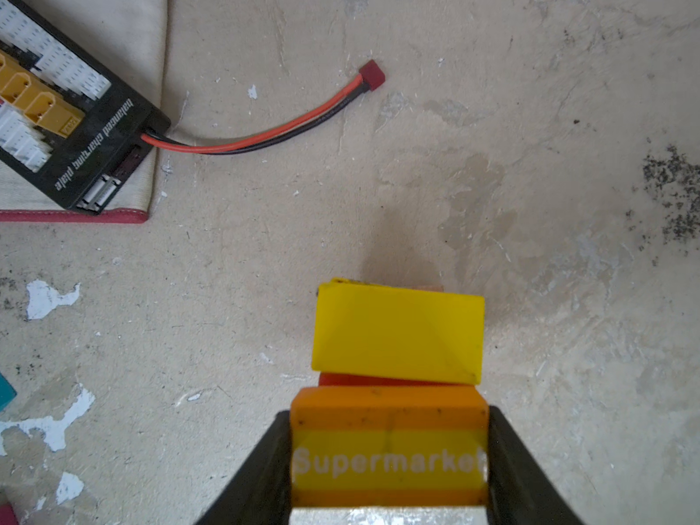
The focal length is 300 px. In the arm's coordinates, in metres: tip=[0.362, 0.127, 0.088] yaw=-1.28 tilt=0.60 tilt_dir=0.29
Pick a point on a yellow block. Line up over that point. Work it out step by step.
Yellow block: at (398, 336)
Going straight down, the gripper lands at: (378, 429)
Offset right in the picture ≈ 0.007 m
Offset up in the picture ≈ 0.027 m
Picture right, in the arm's axes = (cos(yaw), sin(yaw)) = (cos(-1.28), sin(-1.28)) = (0.287, -0.958)
Picture up, in the arm's axes = (-sin(yaw), cos(yaw)) = (0.958, 0.287)
Move = offset right × picture right + offset up × picture up = 0.007 × (0.287, -0.958) + 0.027 × (0.958, 0.287) = (0.028, 0.001) m
Goal = tip + move = (0.362, 0.127) + (0.028, 0.001) = (0.390, 0.128) m
Length of the move = √(0.028² + 0.001²) = 0.028 m
Lined up to begin with (within 0.02 m)? 0.028 ≥ 0.02, so no
